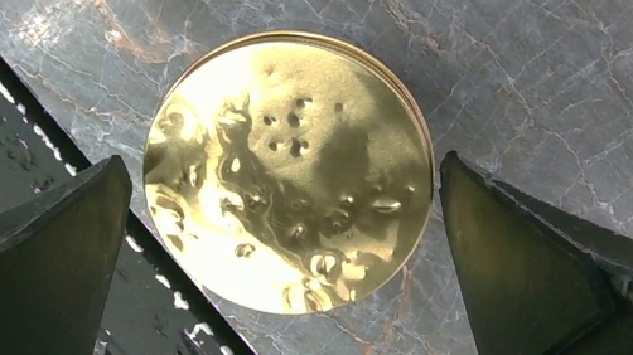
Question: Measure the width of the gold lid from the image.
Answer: 3.2 inches

